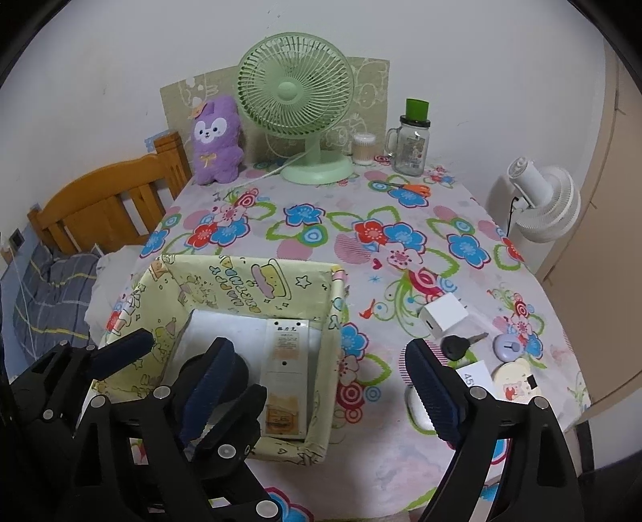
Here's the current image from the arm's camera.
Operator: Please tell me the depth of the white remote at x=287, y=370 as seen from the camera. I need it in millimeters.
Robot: Roughly 211 millimeters.
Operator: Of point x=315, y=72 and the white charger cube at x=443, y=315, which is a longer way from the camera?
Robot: Point x=315, y=72.
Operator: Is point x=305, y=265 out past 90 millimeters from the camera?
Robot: Yes.
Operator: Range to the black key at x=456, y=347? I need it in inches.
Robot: Roughly 9.5 inches.
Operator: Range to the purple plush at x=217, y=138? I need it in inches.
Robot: Roughly 18.5 inches.
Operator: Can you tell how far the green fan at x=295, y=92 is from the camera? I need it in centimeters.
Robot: Roughly 32.2 centimeters.
